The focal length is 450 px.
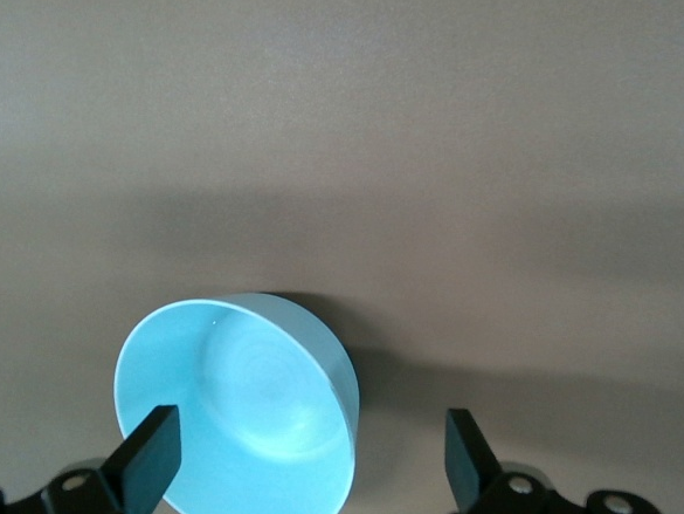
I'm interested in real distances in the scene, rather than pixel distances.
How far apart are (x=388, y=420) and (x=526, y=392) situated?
0.219ft

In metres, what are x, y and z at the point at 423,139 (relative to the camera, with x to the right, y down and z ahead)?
(0.034, -0.048, 0.186)

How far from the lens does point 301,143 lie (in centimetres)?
20.3

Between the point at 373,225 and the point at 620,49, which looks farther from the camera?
the point at 373,225

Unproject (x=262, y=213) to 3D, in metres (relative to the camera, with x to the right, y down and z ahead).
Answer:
(-0.038, -0.021, 0.217)

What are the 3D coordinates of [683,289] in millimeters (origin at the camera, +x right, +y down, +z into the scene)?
(129, 12, 168)

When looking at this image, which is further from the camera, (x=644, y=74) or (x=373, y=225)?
(x=373, y=225)

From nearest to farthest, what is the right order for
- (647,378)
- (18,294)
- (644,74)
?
(644,74), (647,378), (18,294)

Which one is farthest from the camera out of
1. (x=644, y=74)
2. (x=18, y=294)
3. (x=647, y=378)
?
(x=18, y=294)

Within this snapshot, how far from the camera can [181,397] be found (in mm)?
242

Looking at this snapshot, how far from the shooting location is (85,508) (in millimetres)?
98

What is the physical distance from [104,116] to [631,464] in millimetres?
297

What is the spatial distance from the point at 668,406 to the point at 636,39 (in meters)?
0.141

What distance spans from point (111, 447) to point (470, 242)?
261 mm

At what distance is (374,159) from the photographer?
19.4cm

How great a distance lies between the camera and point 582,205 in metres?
0.173

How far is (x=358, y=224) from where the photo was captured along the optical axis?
8.01 inches

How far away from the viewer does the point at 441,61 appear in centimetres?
17.7

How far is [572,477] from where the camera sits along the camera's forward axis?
199 millimetres

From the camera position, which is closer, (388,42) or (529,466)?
(388,42)

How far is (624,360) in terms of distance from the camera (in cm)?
18.1

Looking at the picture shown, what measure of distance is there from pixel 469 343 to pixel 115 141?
20.4 centimetres

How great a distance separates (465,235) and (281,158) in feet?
0.294
